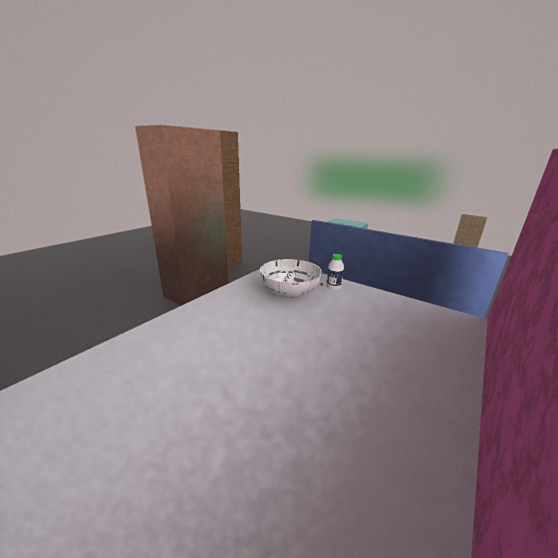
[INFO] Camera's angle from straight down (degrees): 66
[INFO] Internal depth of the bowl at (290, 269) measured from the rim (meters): 0.078
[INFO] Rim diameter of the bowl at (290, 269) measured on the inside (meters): 0.188
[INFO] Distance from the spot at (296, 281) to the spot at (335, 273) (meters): 0.133
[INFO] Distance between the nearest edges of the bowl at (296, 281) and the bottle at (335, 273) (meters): 0.041
